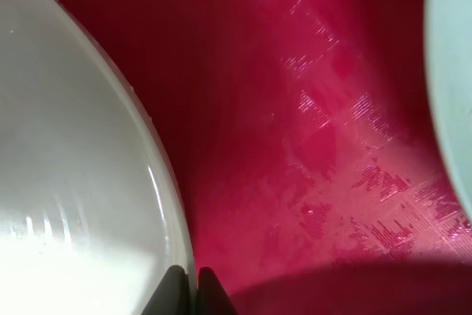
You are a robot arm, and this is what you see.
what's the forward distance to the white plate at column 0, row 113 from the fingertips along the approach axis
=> 0.028 m
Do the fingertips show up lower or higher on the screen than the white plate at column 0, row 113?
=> lower
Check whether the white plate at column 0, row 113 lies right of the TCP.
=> no
